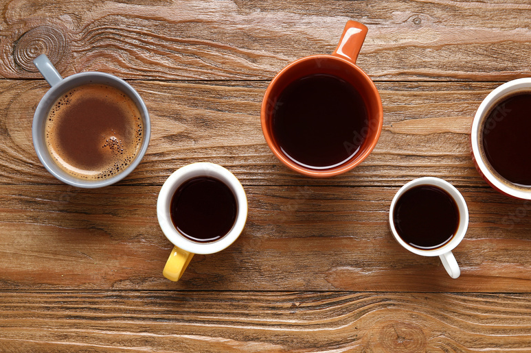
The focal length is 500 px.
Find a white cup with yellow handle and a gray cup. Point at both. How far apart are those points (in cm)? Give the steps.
White cup with yellow handle: at (200, 213), depth ≈ 38.7 cm
Gray cup: at (53, 96), depth ≈ 37.8 cm
Gap in the image plane ≈ 14.1 cm
Depth gap = 38.7 - 37.8 = 0.9 cm
Straight-line distance = sqrt(gap in the image plane^2 + depth gap^2) = sqrt(14.1^2 + 0.9^2) = 14.1 cm
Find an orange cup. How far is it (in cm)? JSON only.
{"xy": [343, 72], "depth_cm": 36.6}
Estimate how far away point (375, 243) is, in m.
0.405
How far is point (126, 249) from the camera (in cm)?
40.4
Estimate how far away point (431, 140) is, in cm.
40.5
